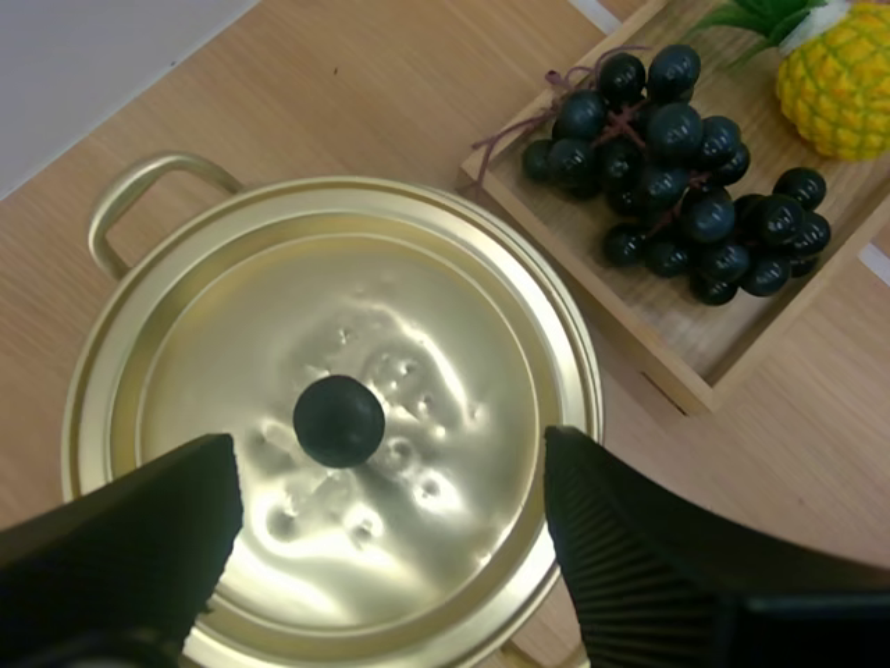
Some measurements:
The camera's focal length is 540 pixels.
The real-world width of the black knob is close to 2.6 cm.
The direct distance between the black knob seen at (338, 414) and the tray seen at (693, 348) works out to 18.1 cm.
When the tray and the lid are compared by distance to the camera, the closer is the lid.
